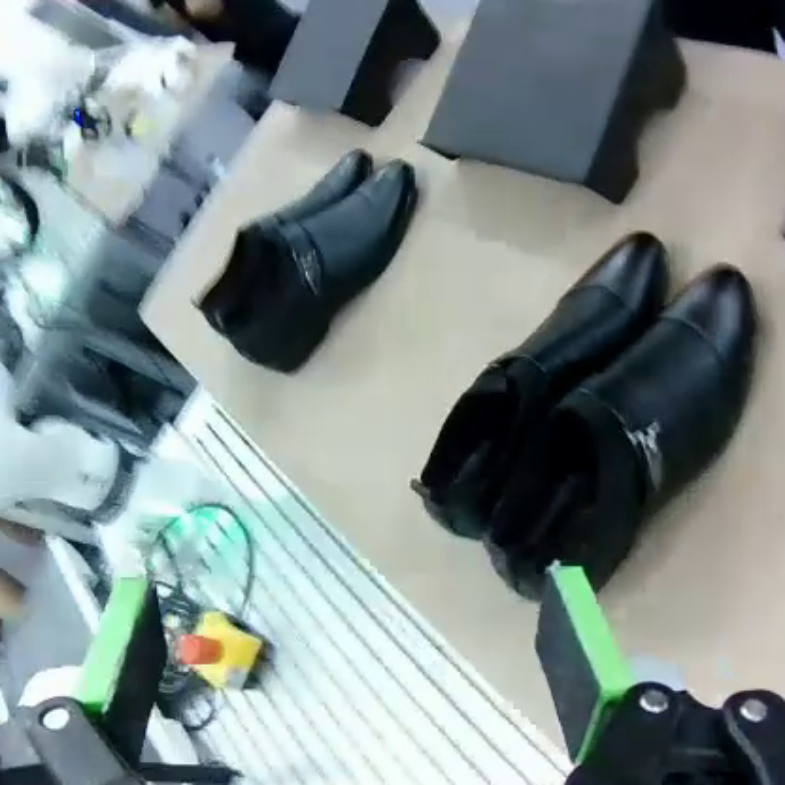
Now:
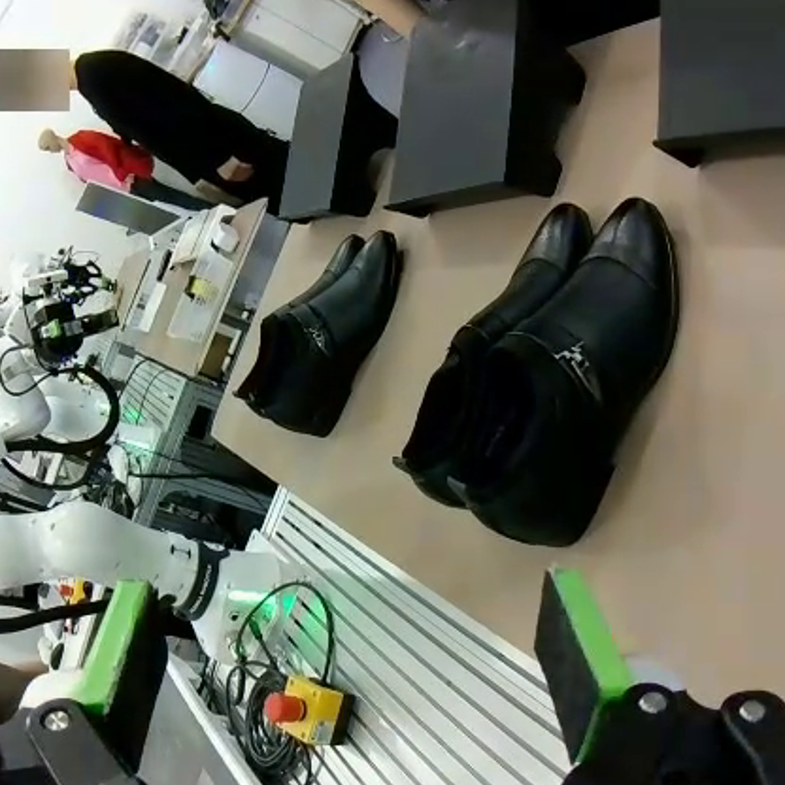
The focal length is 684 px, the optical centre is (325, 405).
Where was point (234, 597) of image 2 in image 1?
[149, 508]
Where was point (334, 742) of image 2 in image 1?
[245, 687]
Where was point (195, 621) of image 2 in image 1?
[102, 527]
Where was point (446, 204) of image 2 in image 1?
[488, 161]
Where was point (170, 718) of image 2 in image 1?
[52, 607]
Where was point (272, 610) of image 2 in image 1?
[187, 528]
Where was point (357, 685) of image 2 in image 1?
[274, 630]
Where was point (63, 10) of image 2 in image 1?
out of view
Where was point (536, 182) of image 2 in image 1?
[612, 187]
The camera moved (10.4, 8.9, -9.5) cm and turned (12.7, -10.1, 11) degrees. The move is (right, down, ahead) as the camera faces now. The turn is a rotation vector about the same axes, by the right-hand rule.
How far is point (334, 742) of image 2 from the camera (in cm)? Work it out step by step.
Match in image 1: (245, 687)
Lens distortion: too large to triangulate
Depth ≈ 82.3 cm
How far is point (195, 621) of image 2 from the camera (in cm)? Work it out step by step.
Match in image 1: (102, 527)
Lens distortion: too large to triangulate
Depth ≈ 104.5 cm
